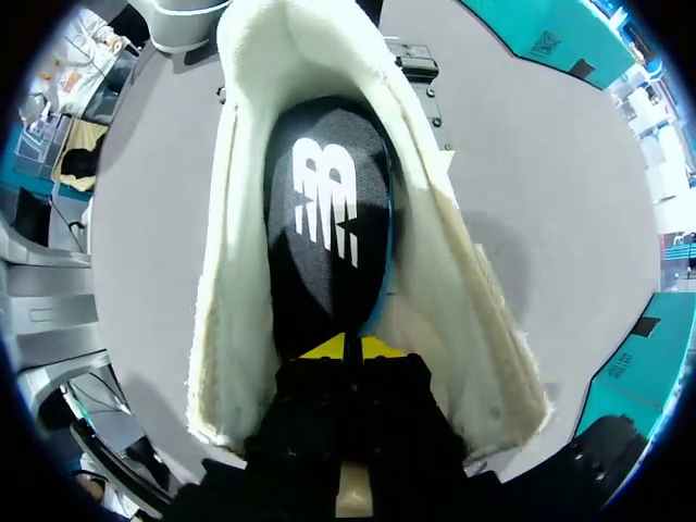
Query: camera to the surface at (542, 297) distance pls
[A] 0.805 meters
[B] 0.246 meters
[C] 0.445 meters
[D] 0.136 meters
Result: [D]
Query: Which one is deeper in the image, the surface at (505, 185) or the surface at (311, 247)?
[A] the surface at (311, 247)
[B] the surface at (505, 185)
Result: [B]
Query: Estimate depth: the surface at (322, 285).
[A] 0.549 meters
[B] 0.250 meters
[C] 1.206 meters
[D] 0.114 meters
Result: [D]
Query: the surface at (484, 107) or the surface at (353, 193) nearer to camera
[A] the surface at (484, 107)
[B] the surface at (353, 193)
Result: [B]
